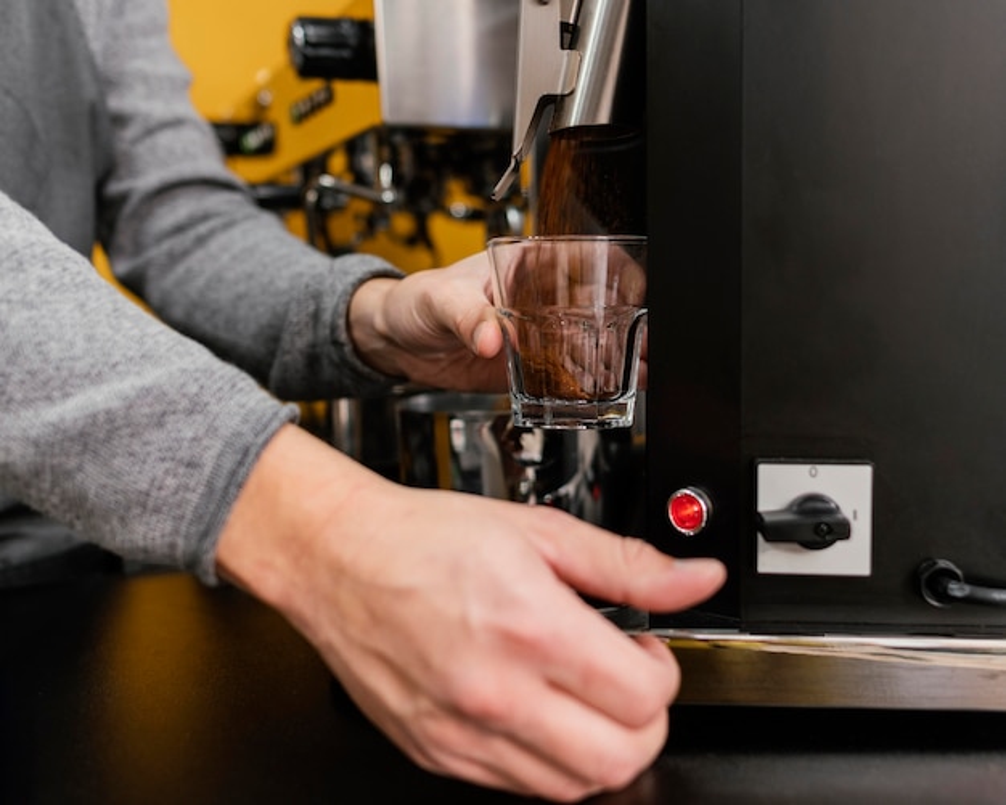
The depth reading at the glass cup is 72 centimetres.
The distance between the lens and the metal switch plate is 67 centimetres.
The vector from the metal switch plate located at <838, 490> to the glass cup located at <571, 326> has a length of 14 centimetres.
